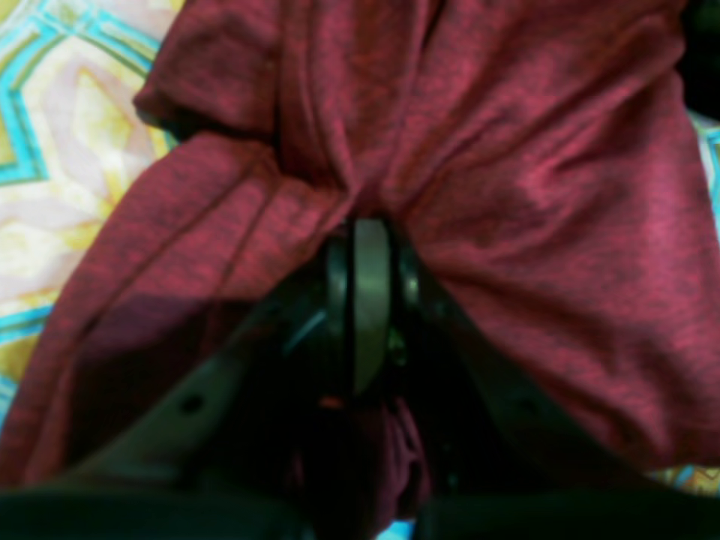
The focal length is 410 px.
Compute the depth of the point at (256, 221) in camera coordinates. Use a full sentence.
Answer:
In camera coordinates, the point at (256, 221) has a depth of 106 mm.
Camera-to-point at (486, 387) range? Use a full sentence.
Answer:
The point at (486, 387) appears at a camera distance of 66 mm.
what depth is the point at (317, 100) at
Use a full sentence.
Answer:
The depth of the point at (317, 100) is 108 mm.
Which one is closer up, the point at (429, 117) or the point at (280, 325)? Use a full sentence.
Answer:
From the camera's viewpoint, the closer of the point at (429, 117) and the point at (280, 325) is the point at (280, 325).
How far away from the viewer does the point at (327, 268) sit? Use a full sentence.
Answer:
The z-distance from the camera to the point at (327, 268) is 96 mm.
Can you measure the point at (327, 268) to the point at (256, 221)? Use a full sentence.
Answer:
The straight-line distance between the point at (327, 268) and the point at (256, 221) is 25 mm.
